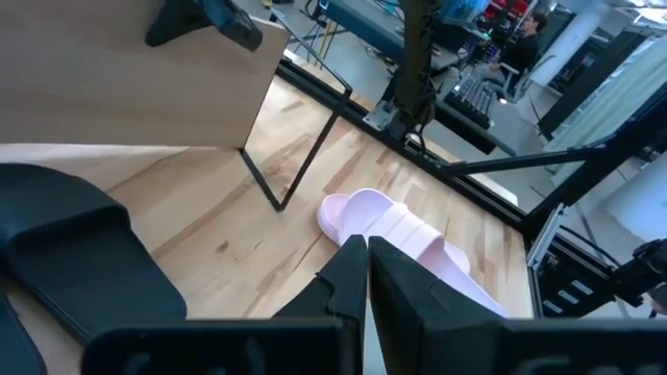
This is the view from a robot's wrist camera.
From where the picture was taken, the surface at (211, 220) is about 42 cm away.
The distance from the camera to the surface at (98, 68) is 32 cm.
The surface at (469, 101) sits 111 cm from the camera.
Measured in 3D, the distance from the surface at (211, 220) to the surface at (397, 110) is 49 cm.
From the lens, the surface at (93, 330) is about 26 cm away.
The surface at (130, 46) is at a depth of 32 cm.
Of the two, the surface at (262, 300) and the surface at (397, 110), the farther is the surface at (397, 110).
